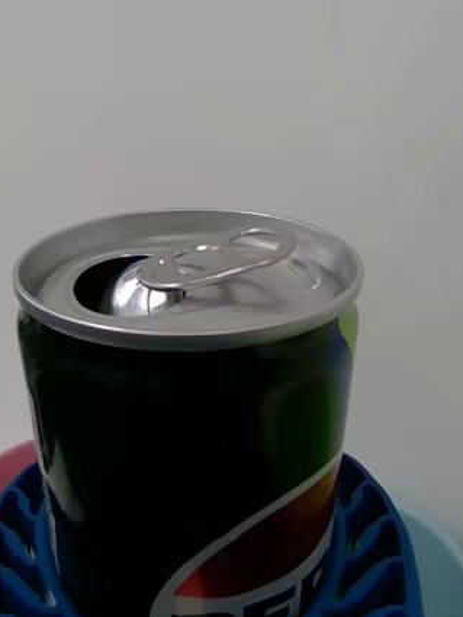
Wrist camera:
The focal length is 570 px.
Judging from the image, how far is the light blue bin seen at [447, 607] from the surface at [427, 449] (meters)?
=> Around 0.068 m.
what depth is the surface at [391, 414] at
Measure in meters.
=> Around 0.299 m.
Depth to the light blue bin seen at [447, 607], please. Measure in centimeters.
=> Around 26.1 cm.
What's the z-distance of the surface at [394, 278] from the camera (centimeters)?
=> Around 27.2 cm.
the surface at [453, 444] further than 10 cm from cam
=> Yes.
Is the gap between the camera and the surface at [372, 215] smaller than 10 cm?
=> No.
